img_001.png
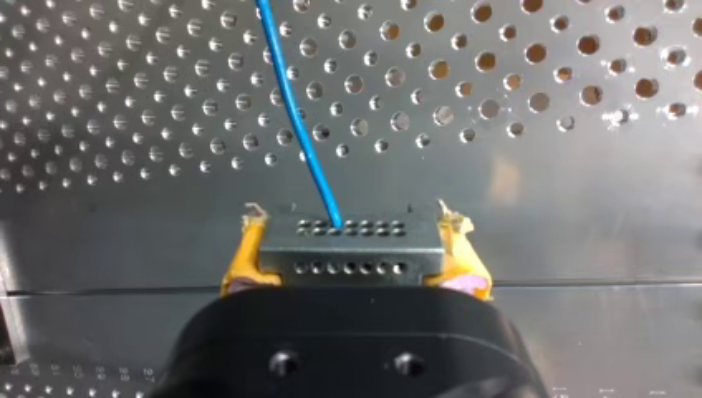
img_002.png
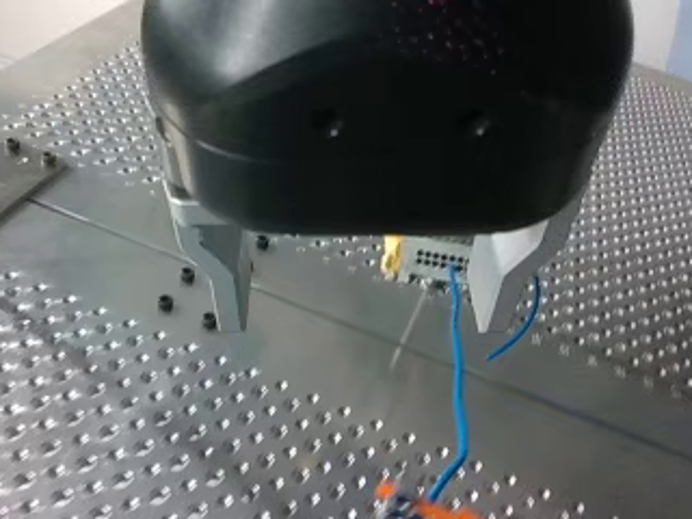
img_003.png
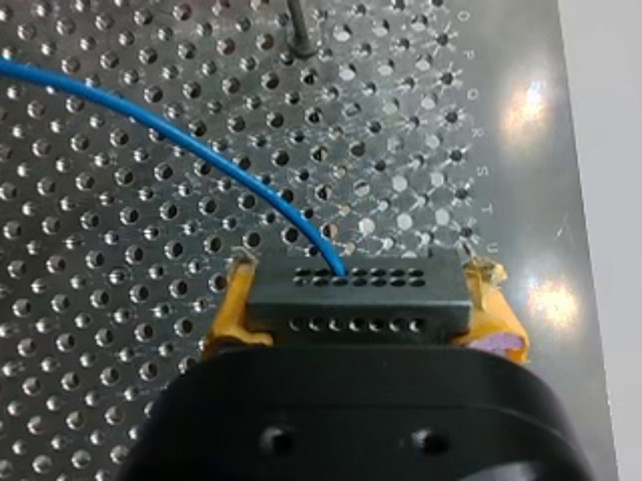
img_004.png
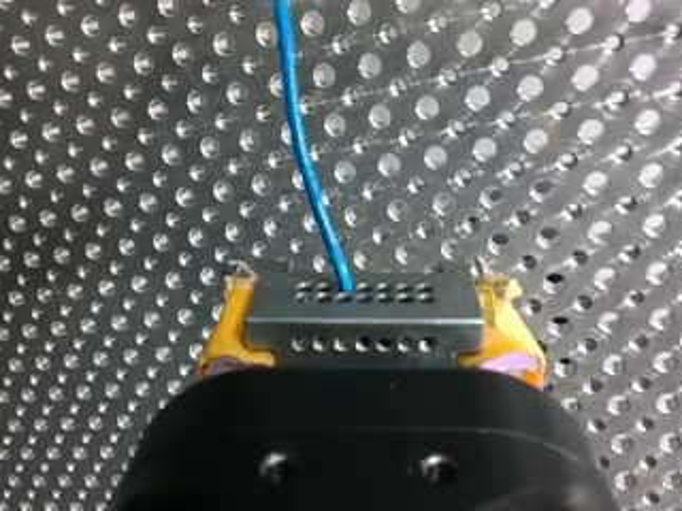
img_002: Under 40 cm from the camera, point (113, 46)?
No
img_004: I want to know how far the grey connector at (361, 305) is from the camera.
Maybe 11.1 cm.
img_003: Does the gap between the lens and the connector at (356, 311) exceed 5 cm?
Yes
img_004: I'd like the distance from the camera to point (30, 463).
The depth is 40.5 cm.
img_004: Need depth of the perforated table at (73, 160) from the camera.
31.8 cm from the camera.
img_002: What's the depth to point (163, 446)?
I'd say 33.2 cm.
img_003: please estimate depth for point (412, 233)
Maybe 31.9 cm.
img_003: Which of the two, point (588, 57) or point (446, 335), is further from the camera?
Point (588, 57) is further.
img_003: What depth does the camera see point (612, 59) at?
The camera is 32.5 cm from point (612, 59).
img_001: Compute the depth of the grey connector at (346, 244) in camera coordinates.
The camera is 11.1 cm from the grey connector at (346, 244).
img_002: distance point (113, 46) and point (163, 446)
~46.2 cm
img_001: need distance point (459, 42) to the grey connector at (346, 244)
Straight line: 16.1 cm.
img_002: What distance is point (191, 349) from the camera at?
I'd estimate 38.8 cm.
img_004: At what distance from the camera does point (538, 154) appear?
Around 25.1 cm.
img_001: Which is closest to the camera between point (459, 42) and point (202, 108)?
Point (459, 42) is closer to the camera.
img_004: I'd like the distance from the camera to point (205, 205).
I'd estimate 30.4 cm.
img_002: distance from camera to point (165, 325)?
Roughly 39.6 cm from the viewpoint.
